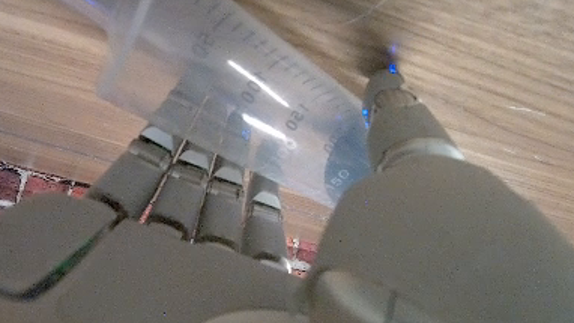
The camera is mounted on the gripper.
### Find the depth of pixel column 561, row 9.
Pixel column 561, row 9 sits 10.9 cm from the camera.

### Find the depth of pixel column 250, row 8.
Pixel column 250, row 8 sits 12.5 cm from the camera.

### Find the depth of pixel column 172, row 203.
Pixel column 172, row 203 sits 9.9 cm from the camera.

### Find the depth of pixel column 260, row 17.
Pixel column 260, row 17 sits 12.8 cm from the camera.

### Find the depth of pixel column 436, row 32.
Pixel column 436, row 32 sits 12.3 cm from the camera.

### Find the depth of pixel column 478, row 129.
Pixel column 478, row 129 sits 17.7 cm from the camera.

